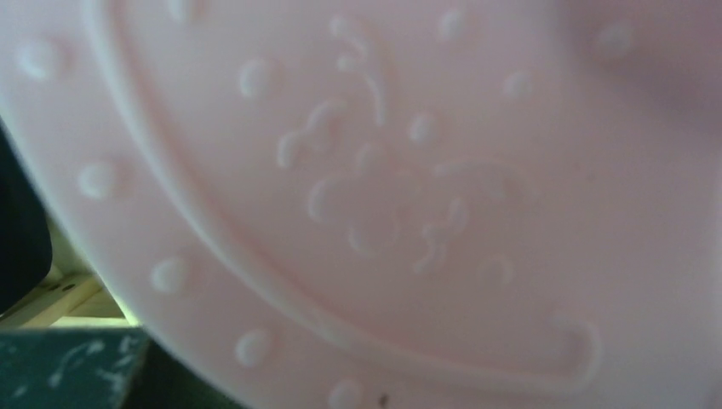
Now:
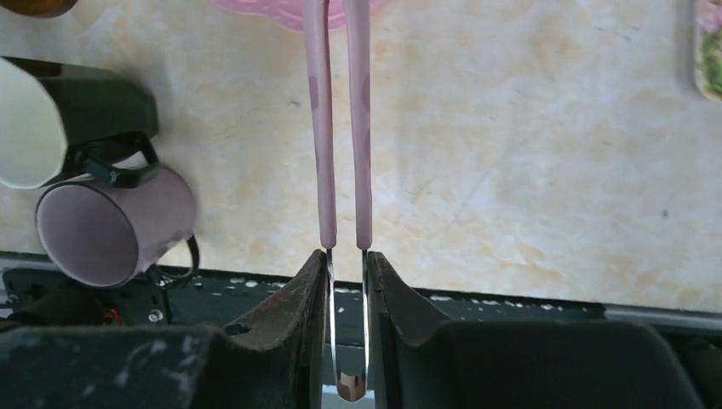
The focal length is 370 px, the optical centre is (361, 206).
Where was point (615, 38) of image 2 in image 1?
out of view
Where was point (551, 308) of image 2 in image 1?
out of view
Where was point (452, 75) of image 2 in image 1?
out of view
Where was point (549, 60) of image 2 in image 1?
out of view
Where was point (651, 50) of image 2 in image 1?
out of view
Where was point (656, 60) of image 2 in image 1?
out of view
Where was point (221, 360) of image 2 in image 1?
on the gripper
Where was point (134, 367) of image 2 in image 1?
on the gripper
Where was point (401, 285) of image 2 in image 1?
on the gripper
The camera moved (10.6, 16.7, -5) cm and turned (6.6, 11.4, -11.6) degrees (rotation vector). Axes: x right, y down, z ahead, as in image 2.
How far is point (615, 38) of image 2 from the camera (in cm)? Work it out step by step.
Match in image 1: out of view, so can't triangulate
Depth ≈ 26.2 cm
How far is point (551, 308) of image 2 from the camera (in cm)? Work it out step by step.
Match in image 1: out of view, so can't triangulate
Depth ≈ 33.2 cm
